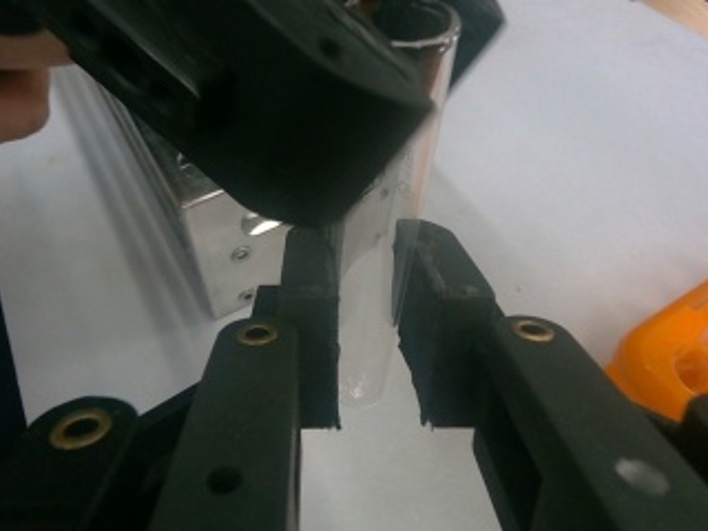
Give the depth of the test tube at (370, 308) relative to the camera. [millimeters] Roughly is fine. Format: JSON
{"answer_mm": 94}

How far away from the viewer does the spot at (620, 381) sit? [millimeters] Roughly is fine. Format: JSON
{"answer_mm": 168}

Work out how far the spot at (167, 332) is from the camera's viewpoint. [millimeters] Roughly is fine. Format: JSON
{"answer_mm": 203}

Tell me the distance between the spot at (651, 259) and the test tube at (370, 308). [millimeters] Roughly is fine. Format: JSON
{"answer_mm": 211}

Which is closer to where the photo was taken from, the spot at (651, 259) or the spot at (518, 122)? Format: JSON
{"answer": "spot at (651, 259)"}

